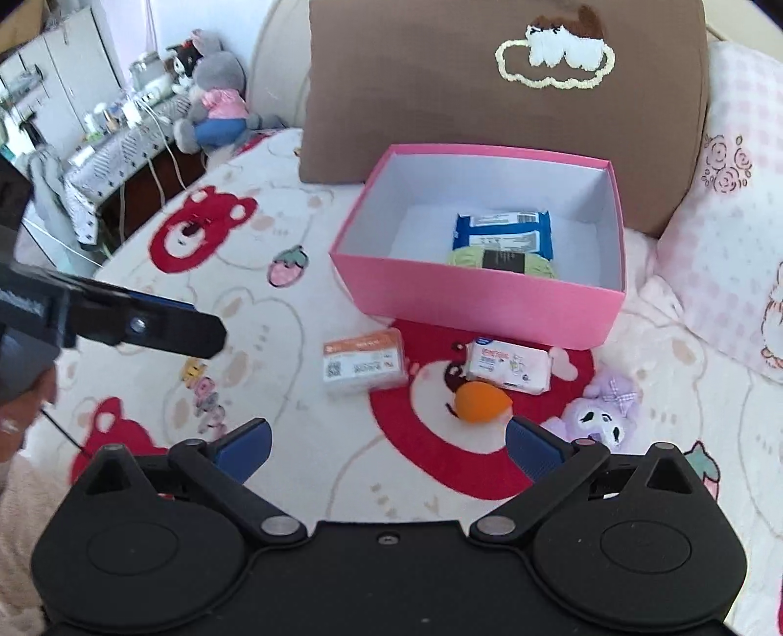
From the camera, how far is the bear-print blanket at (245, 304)? -> 18.9 inches.
Looking at the orange-and-white card box at (365, 365), how wide is it? -> 2.2 inches.
Is it the white tissue pack or the purple plush toy that's farther from the camera? -> The white tissue pack.
How far into the scene is the pink box at (470, 306), counting from the camera? -> 13.9 inches.
Which is the more distant of the orange ball and the cluttered side table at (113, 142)? -> The cluttered side table.
